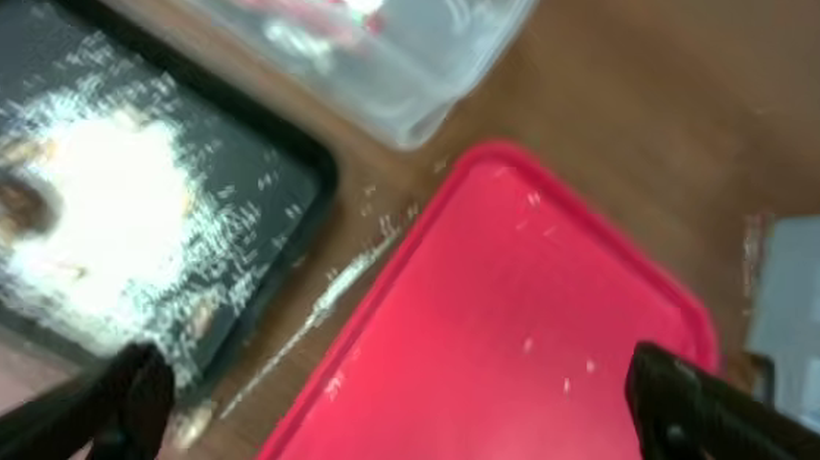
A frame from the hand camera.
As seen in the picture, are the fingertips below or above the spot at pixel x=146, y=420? The fingertips appear above the spot at pixel x=146, y=420 in the picture.
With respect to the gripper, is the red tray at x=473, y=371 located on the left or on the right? Right, judging by the image.
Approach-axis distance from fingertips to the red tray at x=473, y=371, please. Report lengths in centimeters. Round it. 19 cm from the fingertips.
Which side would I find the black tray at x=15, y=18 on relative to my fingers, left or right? Easy: left.
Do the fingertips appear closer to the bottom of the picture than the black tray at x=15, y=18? Yep.
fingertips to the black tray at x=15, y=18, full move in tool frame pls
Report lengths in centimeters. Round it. You'd move 25 cm to the left, 4 cm up and 26 cm forward.
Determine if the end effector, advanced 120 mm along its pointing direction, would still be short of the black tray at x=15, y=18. Yep.
